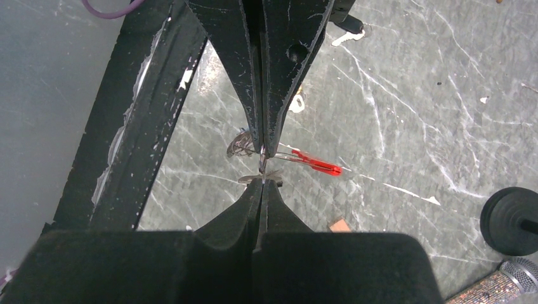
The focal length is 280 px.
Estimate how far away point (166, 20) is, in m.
0.402
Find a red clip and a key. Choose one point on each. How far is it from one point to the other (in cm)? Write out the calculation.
Red clip: at (320, 166), depth ~ 42.5 cm
Key: at (348, 36), depth ~ 41.6 cm
Gap across the image ~ 20.2 cm
Depth gap = 42.5 - 41.6 = 0.9 cm
Distance = sqrt(gap across the image**2 + depth gap**2) = sqrt(20.2**2 + 0.9**2) = 20.2 cm
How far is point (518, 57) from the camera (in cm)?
43.0
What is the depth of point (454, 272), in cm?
44.4
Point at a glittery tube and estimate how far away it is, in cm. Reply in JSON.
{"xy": [493, 289], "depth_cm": 41.1}
